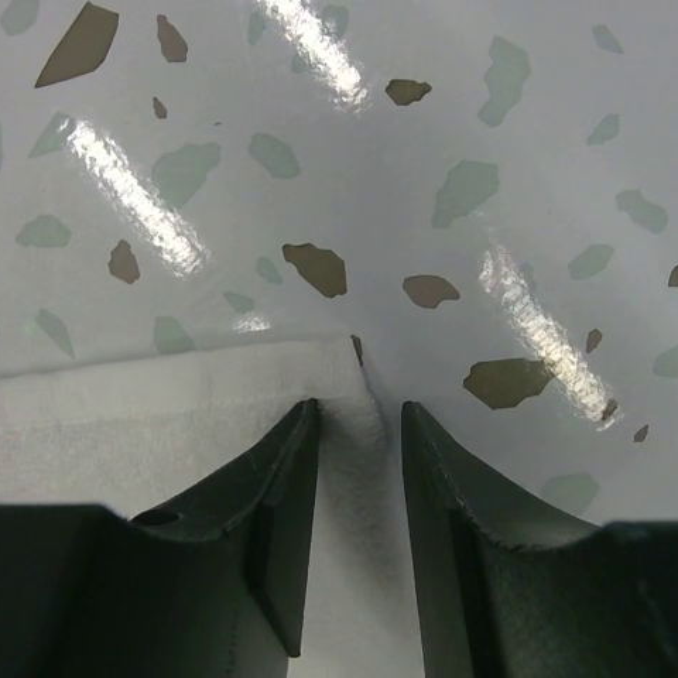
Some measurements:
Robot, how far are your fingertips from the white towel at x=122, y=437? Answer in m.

around 0.069 metres

